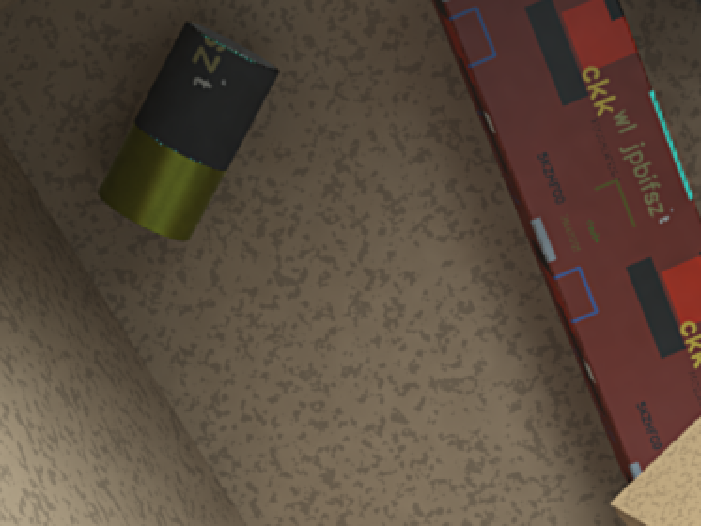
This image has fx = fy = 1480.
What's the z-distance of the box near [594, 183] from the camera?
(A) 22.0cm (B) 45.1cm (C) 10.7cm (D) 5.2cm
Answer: (B)
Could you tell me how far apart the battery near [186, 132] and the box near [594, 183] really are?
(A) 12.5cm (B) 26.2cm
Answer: (A)
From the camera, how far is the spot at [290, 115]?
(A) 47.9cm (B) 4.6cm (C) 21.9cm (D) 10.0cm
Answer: (A)
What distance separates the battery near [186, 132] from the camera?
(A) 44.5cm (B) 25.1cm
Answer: (A)
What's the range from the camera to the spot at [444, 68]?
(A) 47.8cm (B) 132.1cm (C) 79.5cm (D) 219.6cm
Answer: (A)
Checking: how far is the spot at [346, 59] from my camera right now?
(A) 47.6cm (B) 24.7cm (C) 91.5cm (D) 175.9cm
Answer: (A)
